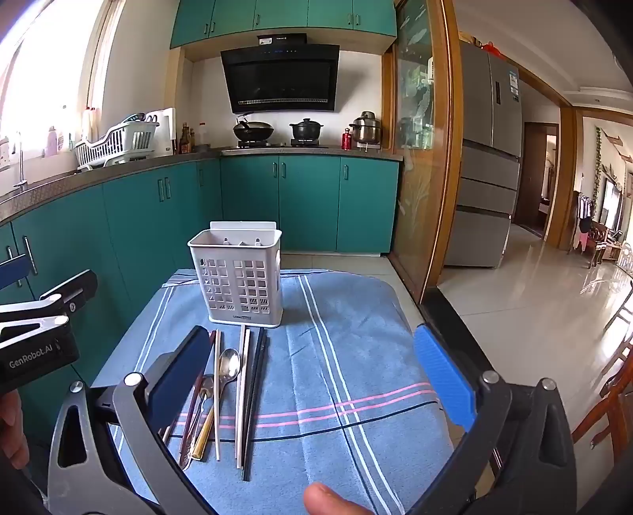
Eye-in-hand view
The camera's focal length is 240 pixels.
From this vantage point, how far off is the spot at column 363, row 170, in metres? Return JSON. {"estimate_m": 1.58}
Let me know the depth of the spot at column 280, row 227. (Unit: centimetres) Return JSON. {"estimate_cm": 175}
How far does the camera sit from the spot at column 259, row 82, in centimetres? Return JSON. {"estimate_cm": 154}
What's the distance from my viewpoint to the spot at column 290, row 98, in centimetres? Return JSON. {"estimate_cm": 170}
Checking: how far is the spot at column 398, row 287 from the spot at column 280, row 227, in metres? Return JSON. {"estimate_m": 0.92}
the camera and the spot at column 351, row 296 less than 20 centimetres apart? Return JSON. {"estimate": false}
